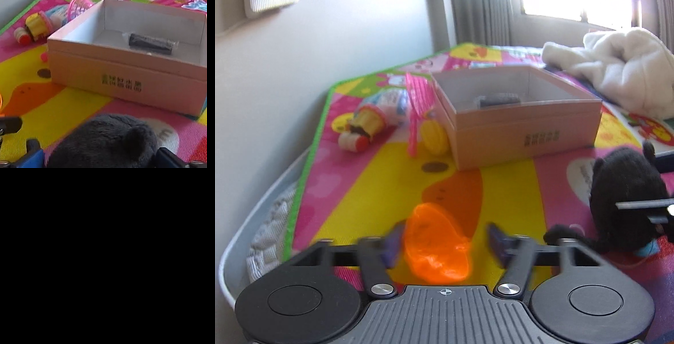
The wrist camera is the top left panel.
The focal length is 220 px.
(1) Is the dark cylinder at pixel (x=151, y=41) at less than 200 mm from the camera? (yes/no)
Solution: no
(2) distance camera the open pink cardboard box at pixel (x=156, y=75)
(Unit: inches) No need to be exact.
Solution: The open pink cardboard box at pixel (x=156, y=75) sits about 9 in away.
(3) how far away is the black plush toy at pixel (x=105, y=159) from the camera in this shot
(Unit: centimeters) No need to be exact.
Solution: It's roughly 11 cm from the lens.
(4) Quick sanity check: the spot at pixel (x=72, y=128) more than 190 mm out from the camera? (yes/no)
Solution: yes
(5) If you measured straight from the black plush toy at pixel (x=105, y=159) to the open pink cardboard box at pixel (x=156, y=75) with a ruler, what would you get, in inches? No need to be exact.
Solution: Close to 6 in.
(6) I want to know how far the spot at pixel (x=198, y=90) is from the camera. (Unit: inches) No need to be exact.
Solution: About 9 in.
